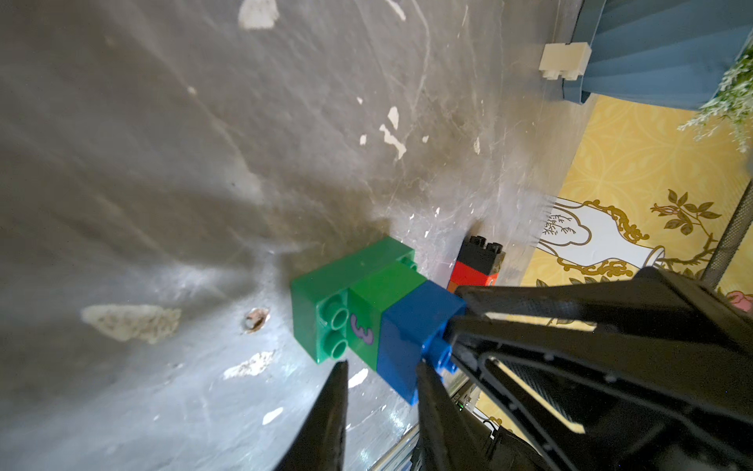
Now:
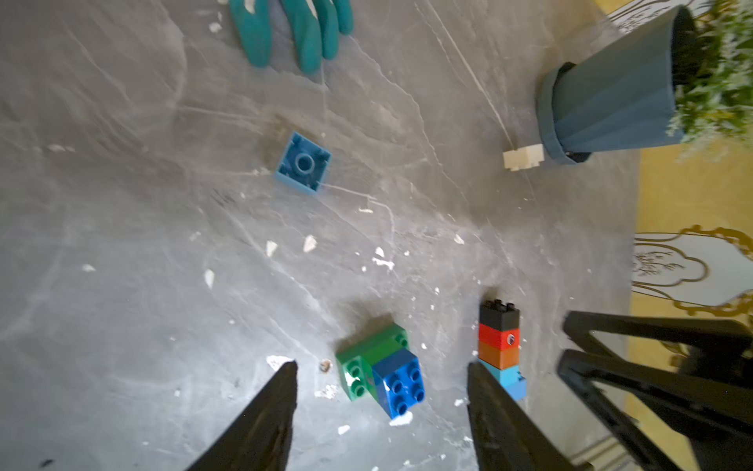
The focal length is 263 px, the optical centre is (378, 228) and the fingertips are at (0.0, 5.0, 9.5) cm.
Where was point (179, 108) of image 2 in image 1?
out of view
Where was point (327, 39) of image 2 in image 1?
out of view
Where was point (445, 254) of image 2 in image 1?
[460, 160]
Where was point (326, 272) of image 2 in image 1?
[290, 116]
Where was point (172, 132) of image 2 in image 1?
out of view
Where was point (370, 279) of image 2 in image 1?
[367, 165]
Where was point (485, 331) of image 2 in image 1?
[462, 271]
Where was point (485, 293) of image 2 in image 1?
[471, 226]
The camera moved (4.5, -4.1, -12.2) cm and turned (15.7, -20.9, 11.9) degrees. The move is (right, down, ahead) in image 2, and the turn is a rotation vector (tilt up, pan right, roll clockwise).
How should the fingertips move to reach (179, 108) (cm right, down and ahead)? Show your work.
Match in image 1: out of view, so can't triangulate
Estimated depth ~ 17.2 cm
Right of the camera ~ -13.0 cm
Down from the camera ~ -7.4 cm
Offset = (right, down, depth) - fingertips = (-13.0, -7.4, 17.2) - (0.0, 5.0, 9.5) = (-13.0, -12.4, 7.7) cm
Would the fingertips close on that exact spot? no
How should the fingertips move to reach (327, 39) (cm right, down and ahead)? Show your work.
Match in image 1: out of view, so can't triangulate
Estimated depth ~ 19.9 cm
Right of the camera ~ -3.8 cm
Down from the camera ~ -13.4 cm
Offset = (right, down, depth) - fingertips = (-3.8, -13.4, 19.9) - (0.0, 5.0, 9.5) = (-3.8, -18.4, 10.4) cm
Would the fingertips close on that exact spot? no
